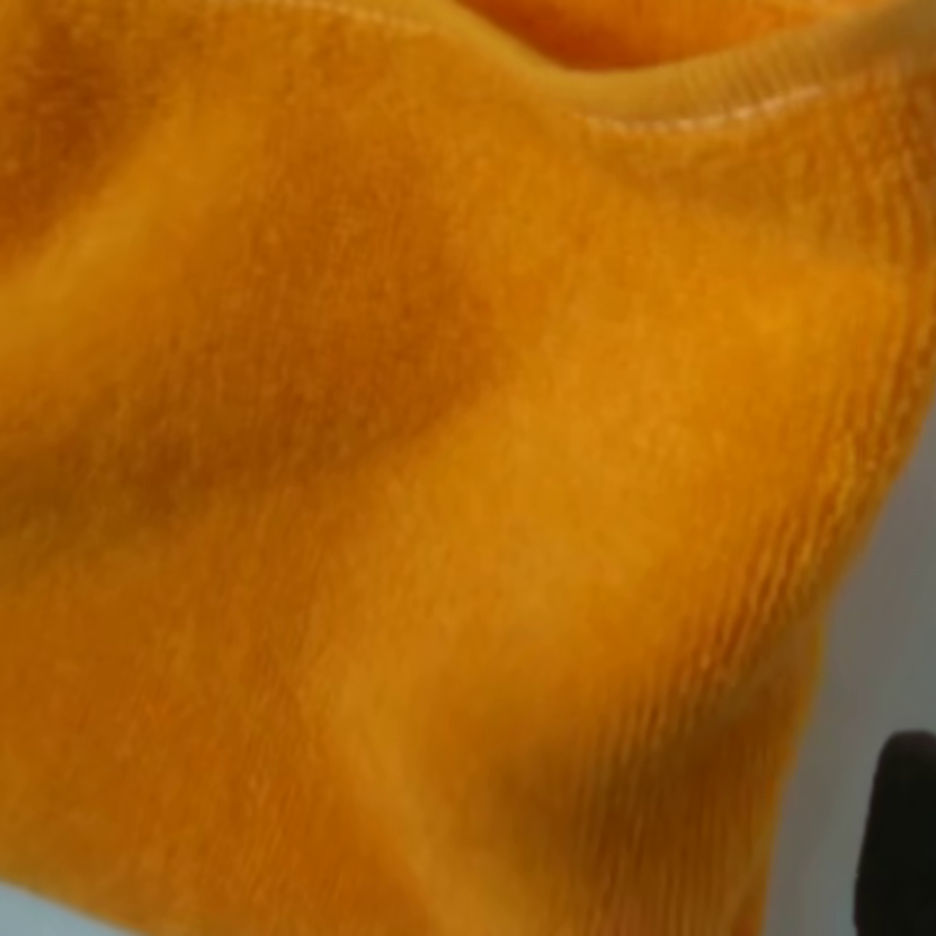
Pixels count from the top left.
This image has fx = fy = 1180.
depth of the towel at (332, 437)
A: 1 inch
B: 2 inches
C: 4 inches
D: 7 inches
=> D
Is the gripper pointing at the towel at (332, 437) tightly enough, meaning within 1 inch?
A: Yes
B: No
=> A
